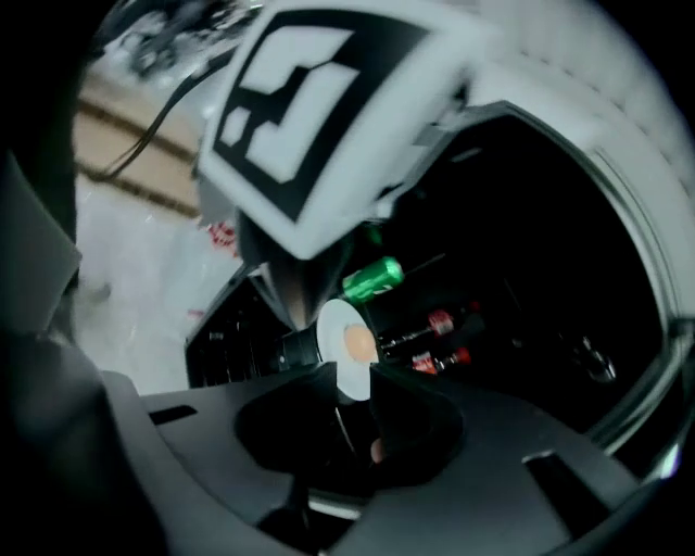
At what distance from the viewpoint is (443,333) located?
0.296 metres

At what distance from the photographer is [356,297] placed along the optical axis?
324 millimetres

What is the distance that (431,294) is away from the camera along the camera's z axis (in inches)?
13.64

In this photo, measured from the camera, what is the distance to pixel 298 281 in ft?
0.385

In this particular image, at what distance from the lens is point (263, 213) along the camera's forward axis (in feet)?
0.290

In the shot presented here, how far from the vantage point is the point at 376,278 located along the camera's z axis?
0.295 meters

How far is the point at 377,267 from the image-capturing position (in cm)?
29.7

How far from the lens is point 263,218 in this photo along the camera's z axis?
0.291 ft
